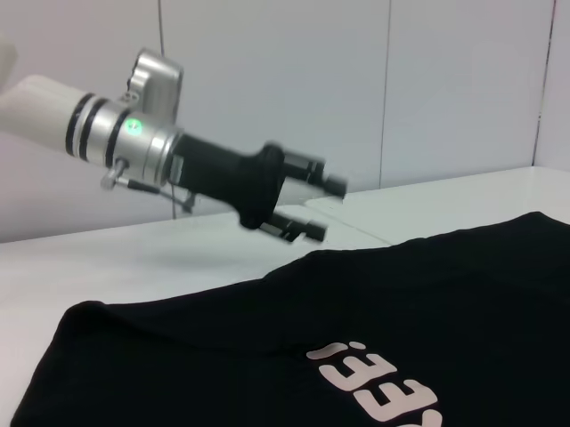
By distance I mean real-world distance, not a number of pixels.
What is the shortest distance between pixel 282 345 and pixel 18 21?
524 millimetres

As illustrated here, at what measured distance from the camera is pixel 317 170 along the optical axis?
1.667 feet

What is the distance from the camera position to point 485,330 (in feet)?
1.558

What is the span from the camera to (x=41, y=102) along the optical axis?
477 millimetres

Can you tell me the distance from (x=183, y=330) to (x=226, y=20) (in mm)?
495

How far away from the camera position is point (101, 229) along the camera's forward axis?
773 mm

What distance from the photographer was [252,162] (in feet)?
1.612

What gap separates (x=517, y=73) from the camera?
1075 mm

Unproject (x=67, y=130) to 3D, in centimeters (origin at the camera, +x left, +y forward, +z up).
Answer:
(19.6, 47.9, 7.5)

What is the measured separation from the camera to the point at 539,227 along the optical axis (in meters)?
0.751

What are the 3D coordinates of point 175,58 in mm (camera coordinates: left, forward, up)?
(162, 762, 220)

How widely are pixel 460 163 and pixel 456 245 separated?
43.2cm

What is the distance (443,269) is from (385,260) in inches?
2.61

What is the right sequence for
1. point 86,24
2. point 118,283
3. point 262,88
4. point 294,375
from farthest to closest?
point 262,88 > point 86,24 > point 118,283 > point 294,375

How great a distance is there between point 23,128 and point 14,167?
0.256 m

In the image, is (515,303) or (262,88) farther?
(262,88)

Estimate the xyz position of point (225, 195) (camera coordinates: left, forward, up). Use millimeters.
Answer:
(59, 494, 18)

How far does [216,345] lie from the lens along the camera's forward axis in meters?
0.440

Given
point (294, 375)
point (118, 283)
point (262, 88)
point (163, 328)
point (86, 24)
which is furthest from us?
point (262, 88)

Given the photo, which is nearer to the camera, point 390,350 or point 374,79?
point 390,350

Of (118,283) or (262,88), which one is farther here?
(262,88)

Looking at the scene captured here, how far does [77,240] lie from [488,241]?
53.5 centimetres

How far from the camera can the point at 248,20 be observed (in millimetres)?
796
